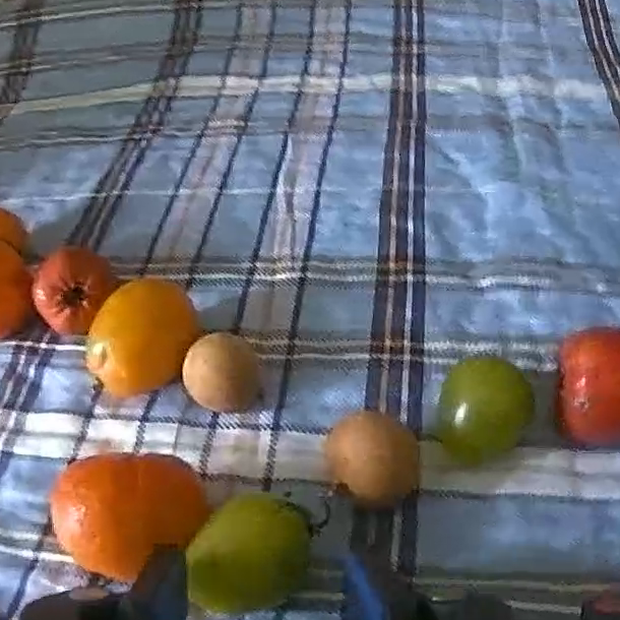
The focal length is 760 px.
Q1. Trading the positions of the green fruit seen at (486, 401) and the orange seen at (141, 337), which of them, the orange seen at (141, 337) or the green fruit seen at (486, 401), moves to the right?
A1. the orange

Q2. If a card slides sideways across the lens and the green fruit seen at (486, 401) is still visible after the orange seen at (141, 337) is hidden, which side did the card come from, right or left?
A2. left

